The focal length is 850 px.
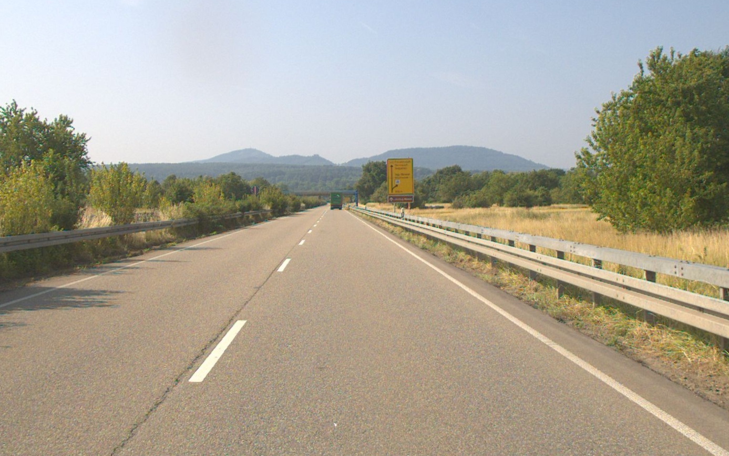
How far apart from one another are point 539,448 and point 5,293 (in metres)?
11.0

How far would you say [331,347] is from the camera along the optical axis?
9079 mm

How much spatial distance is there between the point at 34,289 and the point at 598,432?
11.5 m

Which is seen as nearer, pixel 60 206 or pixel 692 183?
pixel 60 206

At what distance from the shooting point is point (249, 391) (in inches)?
275

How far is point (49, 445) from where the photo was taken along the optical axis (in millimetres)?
5425

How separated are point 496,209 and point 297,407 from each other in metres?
68.7

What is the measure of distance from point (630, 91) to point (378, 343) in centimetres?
3735

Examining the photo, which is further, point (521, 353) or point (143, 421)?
point (521, 353)

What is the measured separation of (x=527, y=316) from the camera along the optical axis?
38.1 feet

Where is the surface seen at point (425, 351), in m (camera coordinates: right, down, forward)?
(0.64, 1.23, 8.94)

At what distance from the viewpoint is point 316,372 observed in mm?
7743

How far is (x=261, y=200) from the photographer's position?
248ft

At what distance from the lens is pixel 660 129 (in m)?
41.7

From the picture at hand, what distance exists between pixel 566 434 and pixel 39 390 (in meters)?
4.20

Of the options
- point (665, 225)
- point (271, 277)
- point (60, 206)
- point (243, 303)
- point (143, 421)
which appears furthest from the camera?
point (665, 225)

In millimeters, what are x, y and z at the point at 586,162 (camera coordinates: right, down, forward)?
(10614, -2968, 40724)

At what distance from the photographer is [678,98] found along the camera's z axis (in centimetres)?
4285

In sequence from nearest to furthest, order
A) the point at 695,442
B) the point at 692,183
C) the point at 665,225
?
the point at 695,442, the point at 665,225, the point at 692,183

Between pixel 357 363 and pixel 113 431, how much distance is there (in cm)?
303

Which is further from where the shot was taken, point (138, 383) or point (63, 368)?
point (63, 368)

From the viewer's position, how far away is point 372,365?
26.6ft

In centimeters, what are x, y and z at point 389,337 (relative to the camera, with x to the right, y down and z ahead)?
(28, 119, 977)
